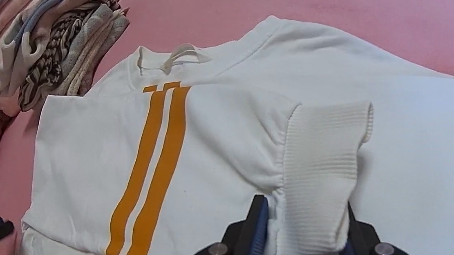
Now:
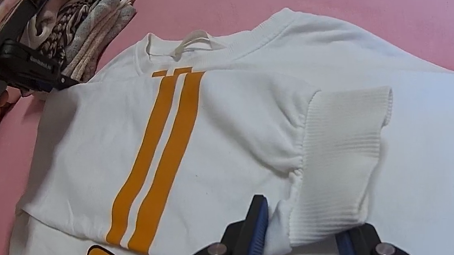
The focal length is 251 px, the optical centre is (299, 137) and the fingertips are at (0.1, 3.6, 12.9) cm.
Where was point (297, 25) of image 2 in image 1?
[281, 34]
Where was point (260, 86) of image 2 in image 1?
[240, 102]
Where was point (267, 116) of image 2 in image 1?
[248, 132]
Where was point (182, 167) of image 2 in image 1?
[173, 183]
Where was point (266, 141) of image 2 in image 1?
[246, 160]
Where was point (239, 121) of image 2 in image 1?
[224, 137]
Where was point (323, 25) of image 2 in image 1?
[308, 31]
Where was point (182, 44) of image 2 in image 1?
[171, 57]
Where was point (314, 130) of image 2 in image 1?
[293, 148]
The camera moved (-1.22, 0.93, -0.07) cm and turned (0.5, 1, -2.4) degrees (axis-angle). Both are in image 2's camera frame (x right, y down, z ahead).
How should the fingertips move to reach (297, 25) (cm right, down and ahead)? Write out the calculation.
Match in image 1: (281, 34)
Lens distortion: small
With the camera's turn undone = (281, 34) rotated by (-0.5, -1, 2.4) degrees = (281, 36)
Parallax in x = 281 - 297 = -16 px
Pixels from centre = 281 - 299 = -18 px
Depth = (focal length * move right - pixels from centre * move ahead) / parallax = (251 * (-1.22) - (-18) * (-0.07)) / (-16) = (-306.22 - 1.26) / (-16) = -307.48 / (-16) = 19.2 cm
Right of the camera: about -0.2 cm
Down from the camera: about -9.2 cm
Offset = (right, down, depth) - fingertips = (-0.2, -9.2, 19.2) - (0.1, 3.6, 12.9) = (-0.3, -12.8, 6.3) cm
Between the fingers? no
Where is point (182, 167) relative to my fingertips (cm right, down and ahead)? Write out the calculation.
Match in image 1: (173, 183)
Lens distortion: too large to triangulate
Depth by eye: about 14.6 cm
Right of the camera: about -7.4 cm
Down from the camera: about 1.9 cm
Offset = (right, down, depth) - fingertips = (-7.4, 1.9, 14.6) - (0.1, 3.6, 12.9) = (-7.5, -1.7, 1.7) cm
Between the fingers? no
